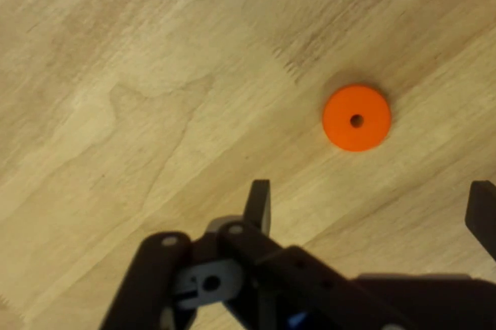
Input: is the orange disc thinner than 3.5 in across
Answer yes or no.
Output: Yes
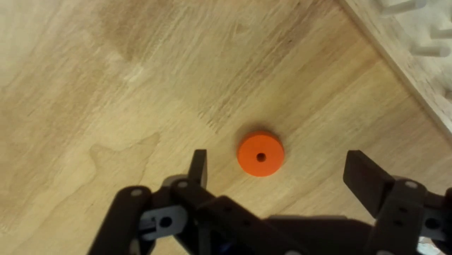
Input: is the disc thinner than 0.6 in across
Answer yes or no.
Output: No
